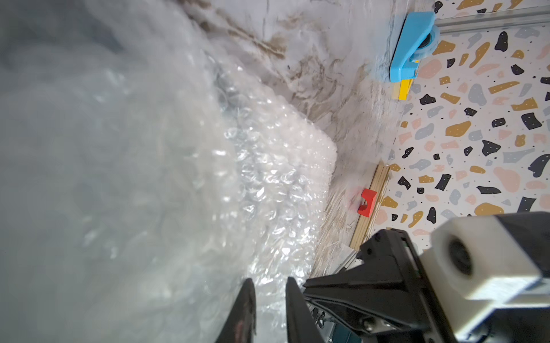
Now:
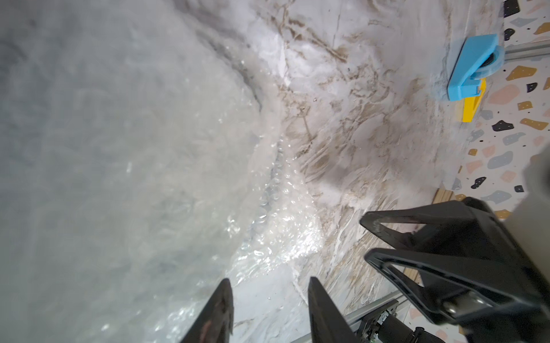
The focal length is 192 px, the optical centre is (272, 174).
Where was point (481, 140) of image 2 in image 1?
[411, 113]
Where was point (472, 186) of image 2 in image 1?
[403, 156]
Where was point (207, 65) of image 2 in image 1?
out of view
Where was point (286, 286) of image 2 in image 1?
hidden
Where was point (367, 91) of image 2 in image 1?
[313, 90]
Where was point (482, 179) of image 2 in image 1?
[410, 149]
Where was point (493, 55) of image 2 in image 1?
[430, 36]
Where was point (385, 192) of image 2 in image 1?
[334, 188]
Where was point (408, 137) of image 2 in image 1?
[354, 128]
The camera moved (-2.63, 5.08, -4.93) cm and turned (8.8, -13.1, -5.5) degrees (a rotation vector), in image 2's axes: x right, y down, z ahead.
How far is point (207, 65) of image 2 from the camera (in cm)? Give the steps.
Match in image 1: out of view, so can't triangulate
Estimated depth ≈ 12.1 cm
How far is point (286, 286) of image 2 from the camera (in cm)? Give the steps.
Match in image 1: hidden, so can't triangulate
Estimated depth ≈ 22.8 cm
